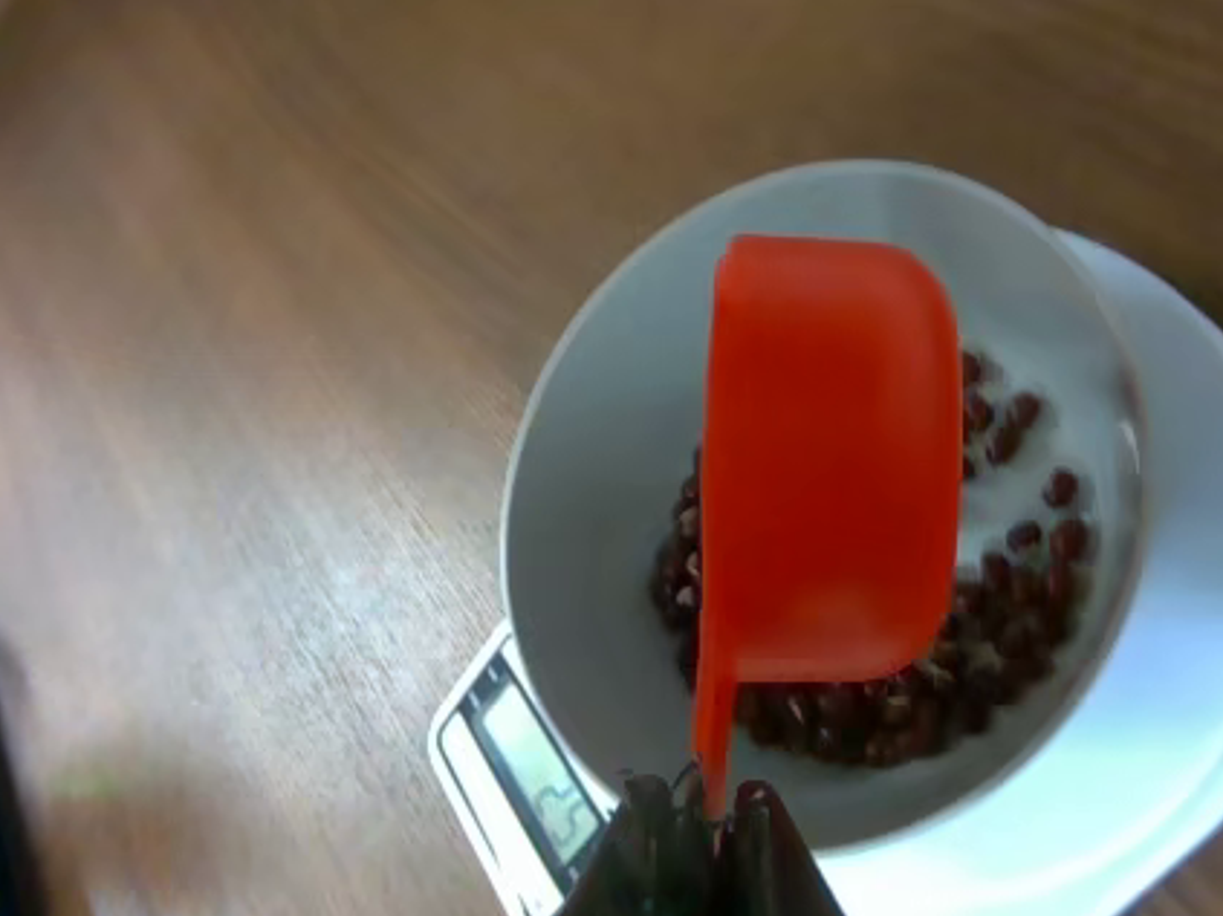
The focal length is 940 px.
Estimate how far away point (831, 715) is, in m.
0.184
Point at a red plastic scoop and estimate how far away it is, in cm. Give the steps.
Pixel: (831, 458)
Edges: (702, 526), (954, 531)
Size in the image = √((954 - 702)² + (531 - 526)²) = 252 px
Real size ≈ 2.9 cm
Distance = focal length · real size / size in the image = 940 · 2.9 / 252 = 10.8 cm
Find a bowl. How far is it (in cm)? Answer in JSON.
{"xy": [605, 443], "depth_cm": 20.1}
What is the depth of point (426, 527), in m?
0.327
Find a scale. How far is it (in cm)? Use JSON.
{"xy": [1152, 761], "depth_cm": 16.3}
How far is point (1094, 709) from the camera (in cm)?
16.8
